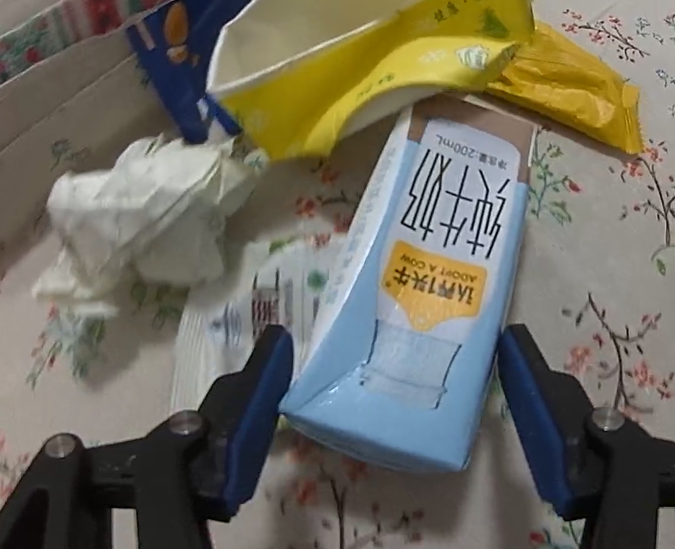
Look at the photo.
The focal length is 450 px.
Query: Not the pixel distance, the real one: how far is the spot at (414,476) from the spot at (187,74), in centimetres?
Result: ~18.3 cm
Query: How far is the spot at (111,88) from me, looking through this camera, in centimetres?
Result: ~17.4 cm
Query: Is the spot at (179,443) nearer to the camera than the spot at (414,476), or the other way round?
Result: The spot at (179,443)
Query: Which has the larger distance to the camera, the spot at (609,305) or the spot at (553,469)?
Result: The spot at (609,305)
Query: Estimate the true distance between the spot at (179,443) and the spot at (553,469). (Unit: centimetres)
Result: ~6.8 cm
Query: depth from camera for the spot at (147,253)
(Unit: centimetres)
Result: ~15.1 cm
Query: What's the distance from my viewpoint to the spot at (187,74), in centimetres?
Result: ~17.4 cm
